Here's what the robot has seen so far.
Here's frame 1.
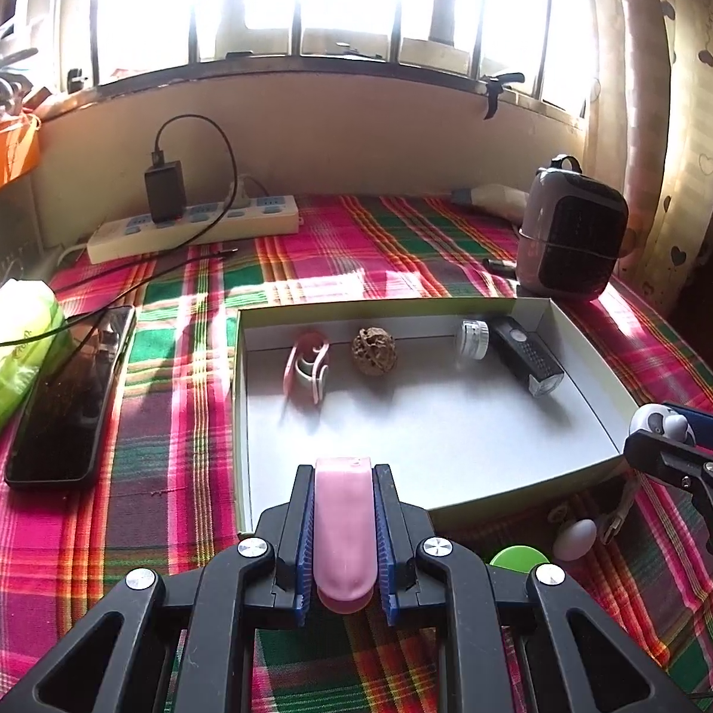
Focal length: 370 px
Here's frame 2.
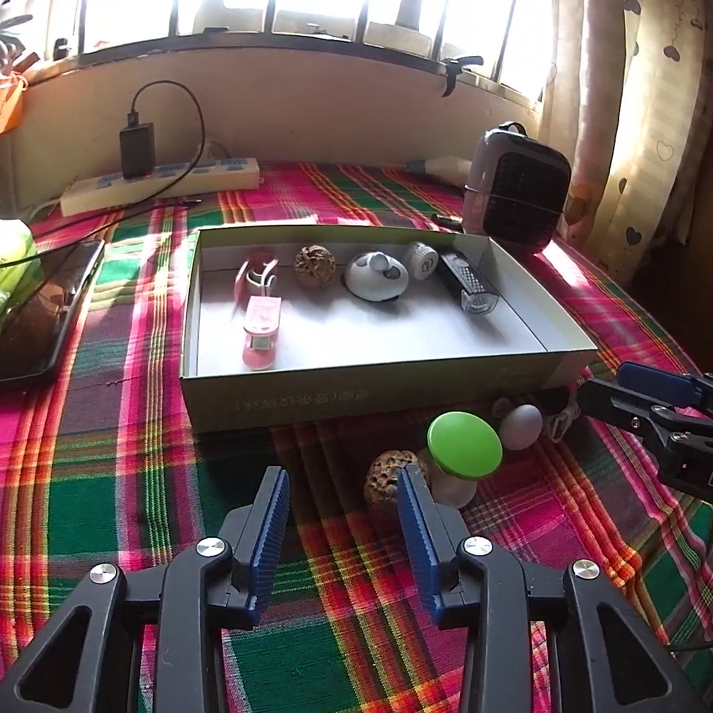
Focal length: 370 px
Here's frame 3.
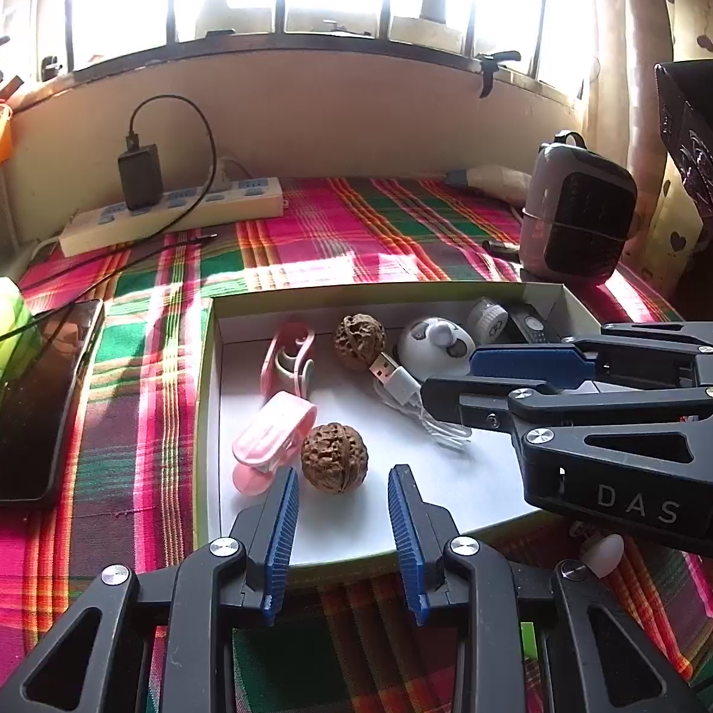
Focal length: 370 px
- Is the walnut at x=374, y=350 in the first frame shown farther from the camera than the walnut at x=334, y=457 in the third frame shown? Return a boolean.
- True
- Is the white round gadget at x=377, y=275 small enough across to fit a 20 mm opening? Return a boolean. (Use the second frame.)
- False
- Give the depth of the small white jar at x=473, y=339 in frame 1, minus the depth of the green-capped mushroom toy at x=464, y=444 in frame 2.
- 92 mm.
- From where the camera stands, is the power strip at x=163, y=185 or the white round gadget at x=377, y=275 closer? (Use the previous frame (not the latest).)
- The white round gadget.
